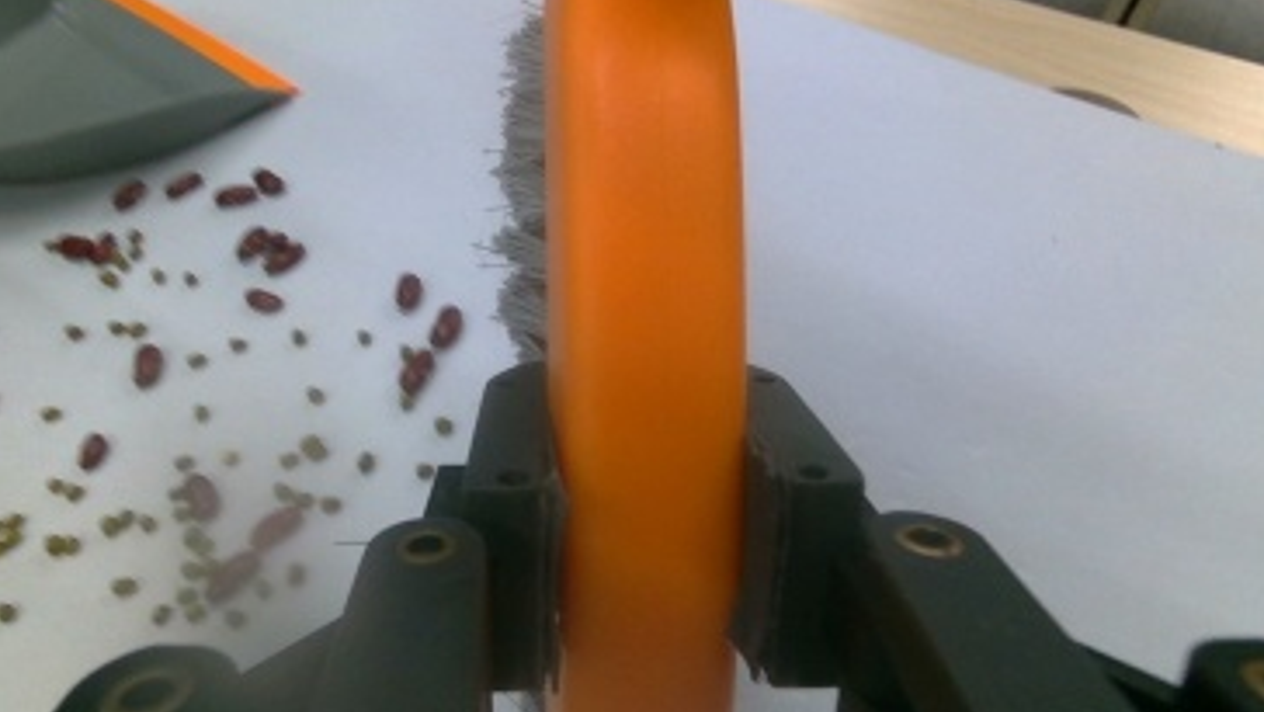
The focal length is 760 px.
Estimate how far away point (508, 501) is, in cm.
7.4
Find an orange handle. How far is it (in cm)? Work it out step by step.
Pixel: (647, 352)
Endpoints: (551, 378), (746, 377)
Span in the image = √((746 - 551)² + (378 - 377)²) = 195 px
Real span ≈ 2.2 cm
Depth = focal length × real span / span in the image = 760 × 2.2 / 195 = 8.6 cm
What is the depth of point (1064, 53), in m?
0.350
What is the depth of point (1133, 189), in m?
0.269
